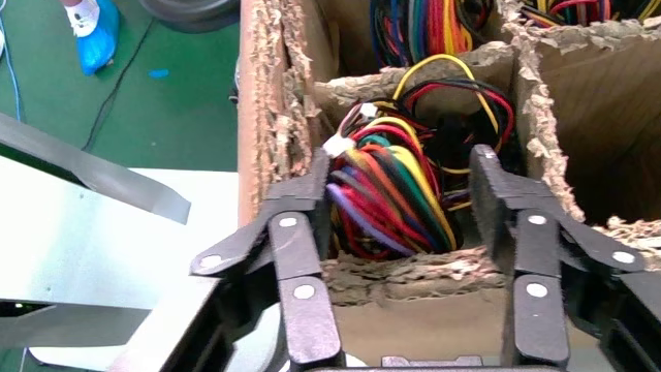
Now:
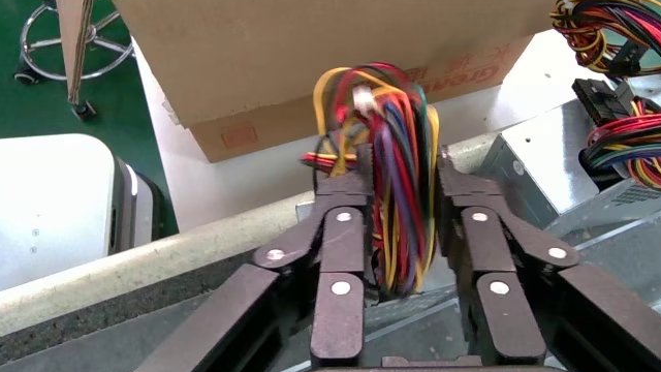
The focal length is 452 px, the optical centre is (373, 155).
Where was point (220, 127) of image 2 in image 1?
hidden
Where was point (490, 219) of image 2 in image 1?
on the gripper
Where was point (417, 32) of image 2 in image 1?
out of view
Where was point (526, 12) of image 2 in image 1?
out of view
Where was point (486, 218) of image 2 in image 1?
on the gripper
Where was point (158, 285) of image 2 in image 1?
out of view
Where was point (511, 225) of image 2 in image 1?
on the gripper
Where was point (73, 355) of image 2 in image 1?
out of view
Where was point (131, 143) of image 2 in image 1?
hidden
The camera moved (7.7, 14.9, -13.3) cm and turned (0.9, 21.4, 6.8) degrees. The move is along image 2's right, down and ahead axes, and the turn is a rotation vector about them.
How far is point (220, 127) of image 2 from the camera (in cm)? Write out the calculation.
In image 1: hidden, so can't triangulate
Depth ≈ 43.9 cm
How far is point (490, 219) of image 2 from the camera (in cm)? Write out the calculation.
In image 1: it moves with the camera, so can't triangulate
Depth ≈ 10.8 cm
